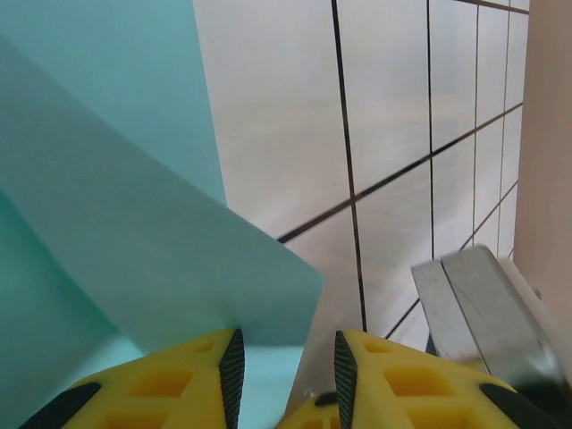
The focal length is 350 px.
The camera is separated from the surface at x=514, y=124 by 0.417 m.
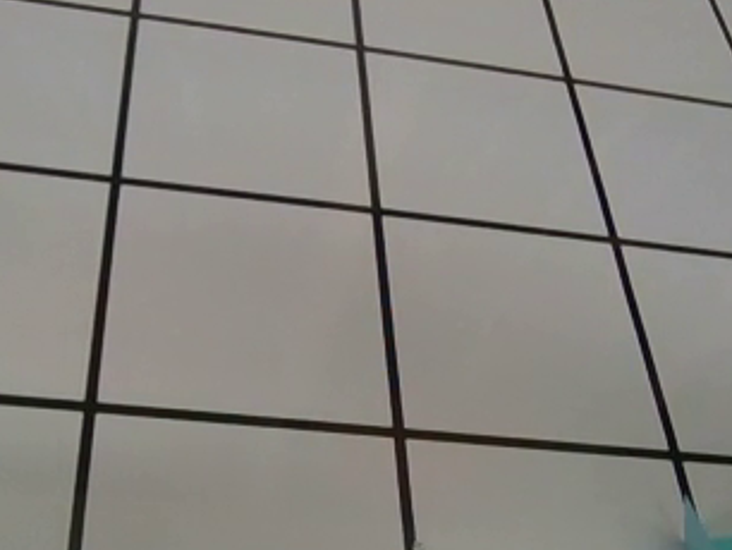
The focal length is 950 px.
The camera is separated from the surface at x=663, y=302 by 0.381 m.
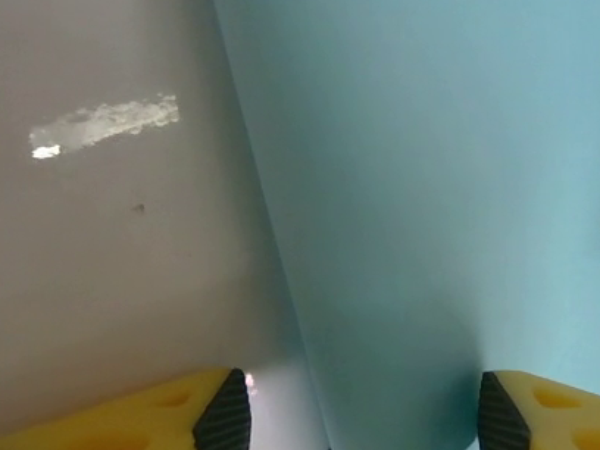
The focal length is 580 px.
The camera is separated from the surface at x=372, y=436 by 0.106 m.
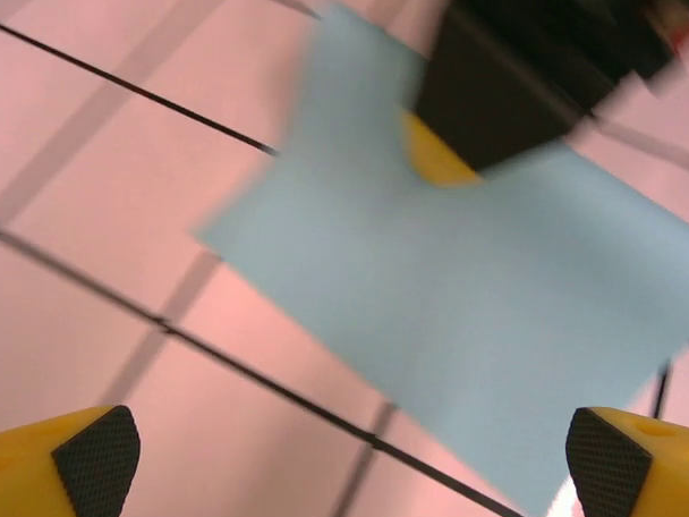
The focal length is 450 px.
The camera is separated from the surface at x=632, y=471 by 0.072 m.
